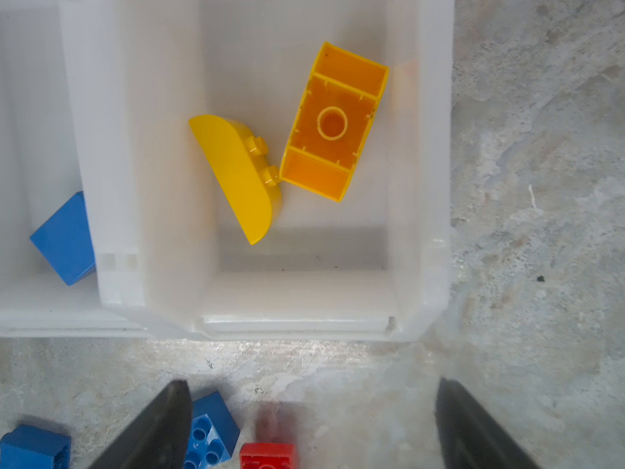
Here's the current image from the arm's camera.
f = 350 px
- Which is farther from the gripper's fingertips, the blue cube at <63, 242> or the small blue lego at <33, 465>?
- the small blue lego
- which way does the blue cube at <63, 242> move in the image to get to the yellow lego at <347, 79>, up or down?
- up
- To get the blue cube at <63, 242> over to the yellow lego at <347, 79>, would it have to go right or left in the image?
- right
- Destination is the small blue lego at <33, 465>. Moving the yellow lego at <347, 79> there: closer to the camera or farther from the camera?
- farther
